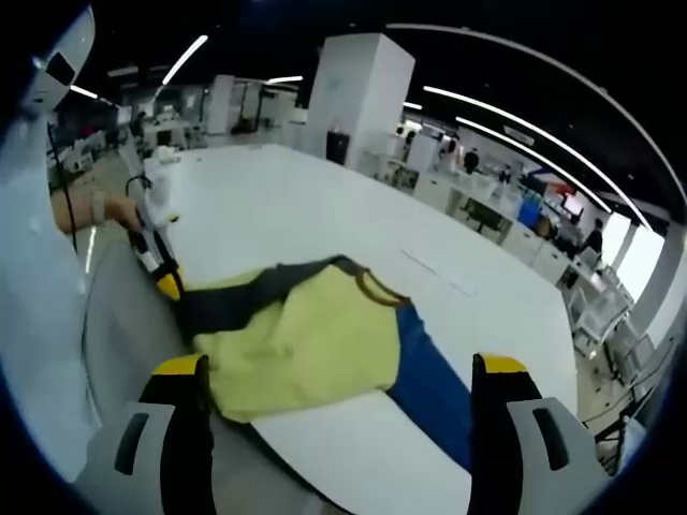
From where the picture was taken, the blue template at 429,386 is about 30.7 centimetres away.
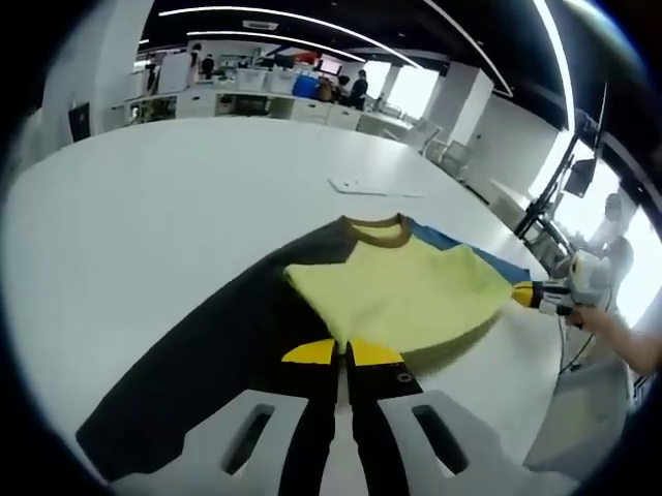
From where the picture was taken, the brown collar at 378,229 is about 35.4 centimetres away.
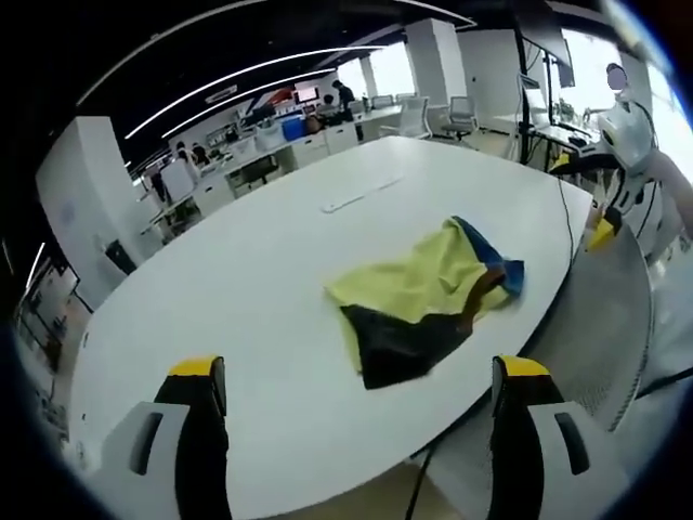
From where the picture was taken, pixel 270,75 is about 476.2 centimetres away.
